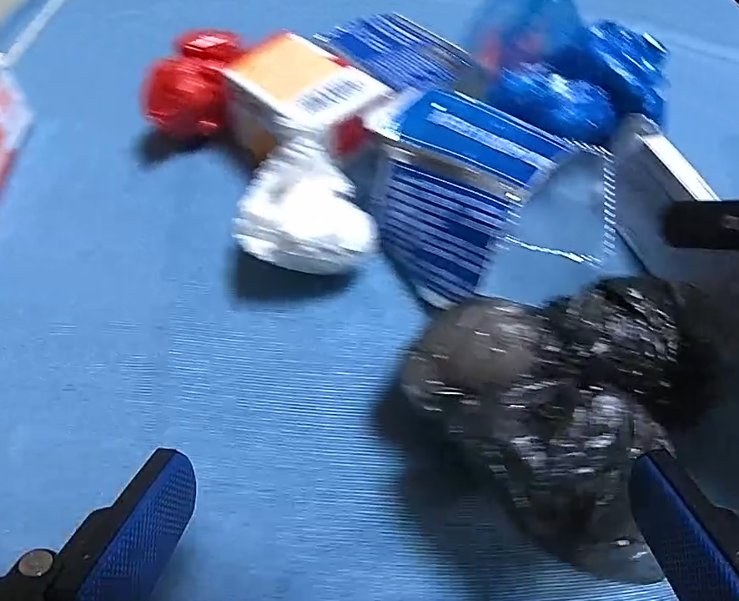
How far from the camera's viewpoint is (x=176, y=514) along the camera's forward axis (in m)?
0.104

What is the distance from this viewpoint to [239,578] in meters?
0.164

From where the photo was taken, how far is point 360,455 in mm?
189

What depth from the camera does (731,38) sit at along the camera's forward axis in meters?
0.349

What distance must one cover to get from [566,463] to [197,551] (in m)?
0.136

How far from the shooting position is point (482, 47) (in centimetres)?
21.7

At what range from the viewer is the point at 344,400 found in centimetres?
20.1

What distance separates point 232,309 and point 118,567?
15.6 cm

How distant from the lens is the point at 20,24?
449 millimetres

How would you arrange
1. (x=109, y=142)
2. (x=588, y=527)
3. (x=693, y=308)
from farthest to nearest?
(x=109, y=142) → (x=693, y=308) → (x=588, y=527)

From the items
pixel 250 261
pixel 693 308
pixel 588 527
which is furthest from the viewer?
pixel 250 261

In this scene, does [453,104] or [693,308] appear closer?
[693,308]

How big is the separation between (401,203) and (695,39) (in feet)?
1.164

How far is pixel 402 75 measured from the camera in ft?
0.781

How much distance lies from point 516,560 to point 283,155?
18.8 cm

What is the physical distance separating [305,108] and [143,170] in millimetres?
122

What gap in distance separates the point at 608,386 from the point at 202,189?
22.3cm

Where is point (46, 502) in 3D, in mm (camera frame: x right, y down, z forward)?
(-143, 87, 179)

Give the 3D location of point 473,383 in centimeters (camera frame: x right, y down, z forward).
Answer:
(3.2, 2.6, 15.5)

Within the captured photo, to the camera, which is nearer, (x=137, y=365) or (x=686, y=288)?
(x=686, y=288)

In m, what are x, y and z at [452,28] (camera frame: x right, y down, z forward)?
(0.060, -0.209, 0.352)

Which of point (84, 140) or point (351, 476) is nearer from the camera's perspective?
point (351, 476)

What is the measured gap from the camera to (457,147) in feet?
0.658
